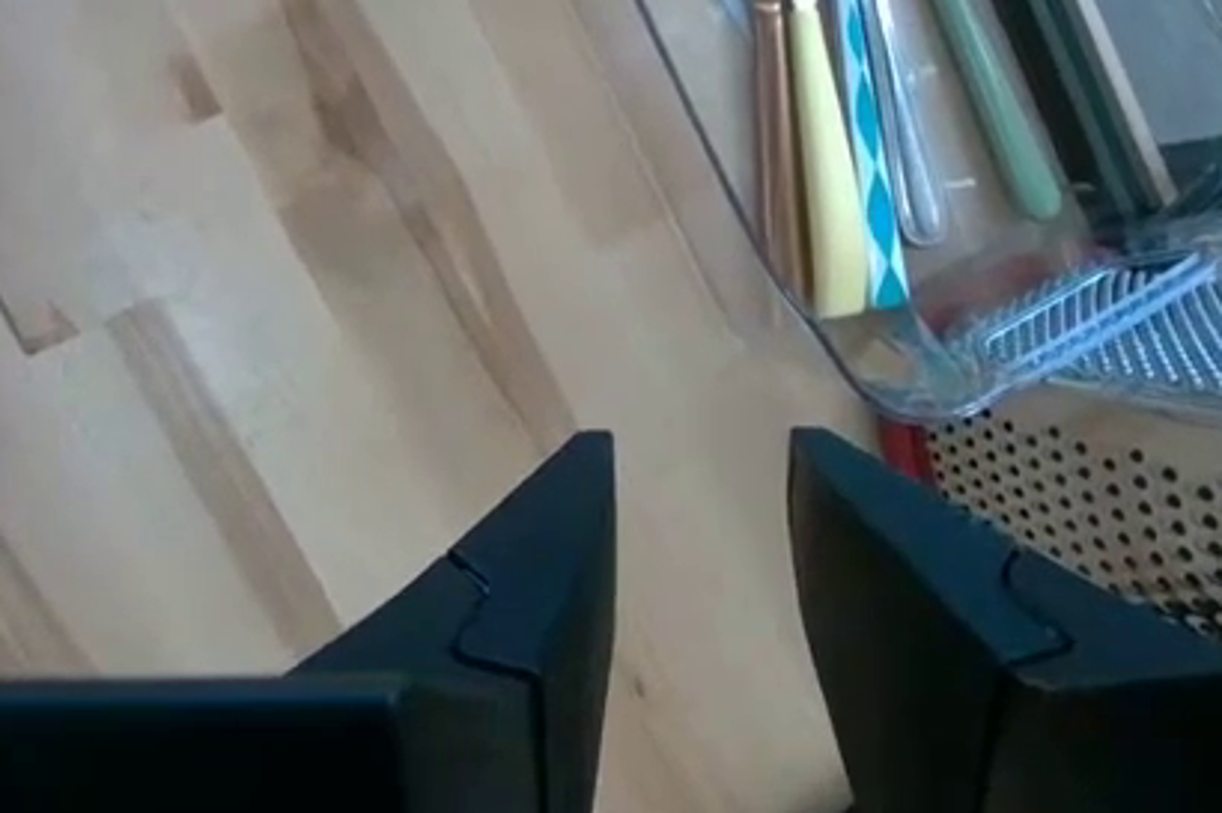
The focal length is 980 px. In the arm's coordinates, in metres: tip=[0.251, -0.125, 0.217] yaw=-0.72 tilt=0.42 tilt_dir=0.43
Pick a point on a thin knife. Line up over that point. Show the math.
Thin knife: pixel (993, 93)
Spot straight below the gripper: (537, 388)
Gap right in the image ≈ 0.171 m
Gap up in the image ≈ 0.109 m
Image right, in the arm's axes = (cos(yaw), sin(yaw)) = (cos(-0.72), sin(-0.72)) = (0.752, -0.659)
Image up, in the arm's axes = (-sin(yaw), cos(yaw)) = (0.659, 0.752)
Move = gap right × image right + gap up × image up = 0.171 × (0.752, -0.659) + 0.109 × (0.659, 0.752) = (0.200, -0.031) m
Target = tip + move = (0.251, -0.125) + (0.200, -0.031) = (0.451, -0.156) m
Length of the move = √(0.200² + (-0.031)²) = 0.202 m
Lined up to begin with (within 0.02 m)? 0.202 ≥ 0.02, so no
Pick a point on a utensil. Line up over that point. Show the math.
Utensil: pixel (841, 272)
Spot straight below the gripper: (537, 388)
Gap right in the image ≈ 0.106 m
Gap up in the image ≈ 0.040 m
Image right, in the arm's axes = (cos(yaw), sin(yaw)) = (cos(-0.72), sin(-0.72)) = (0.752, -0.659)
Image up, in the arm's axes = (-sin(yaw), cos(yaw)) = (0.659, 0.752)
Move = gap right × image right + gap up × image up = 0.106 × (0.752, -0.659) + 0.040 × (0.659, 0.752) = (0.106, -0.040) m
Target = tip + move = (0.251, -0.125) + (0.106, -0.040) = (0.357, -0.165) m
Length of the move = √(0.106² + (-0.040)²) = 0.113 m
Lined up to begin with (within 0.02 m)? 0.113 ≥ 0.02, so no
